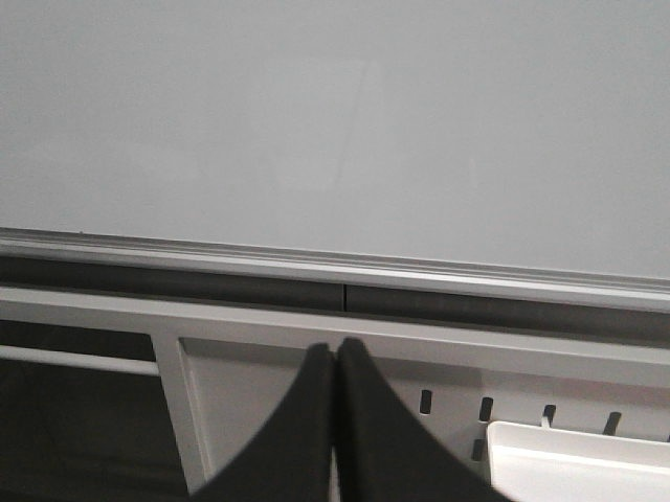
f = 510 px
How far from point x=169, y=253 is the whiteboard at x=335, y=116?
~13.6 cm.
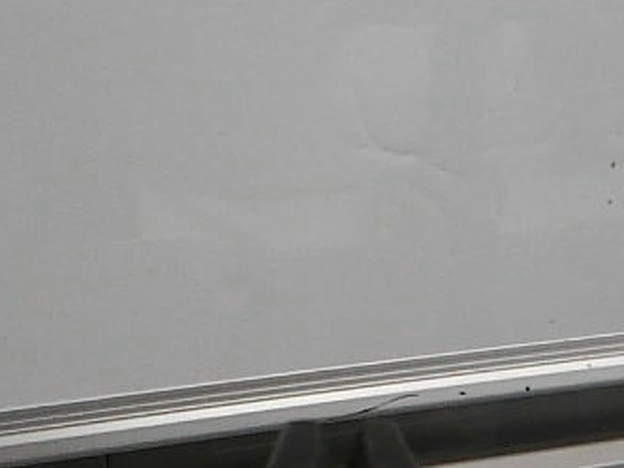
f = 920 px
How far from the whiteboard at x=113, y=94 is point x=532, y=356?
~17.2 cm.
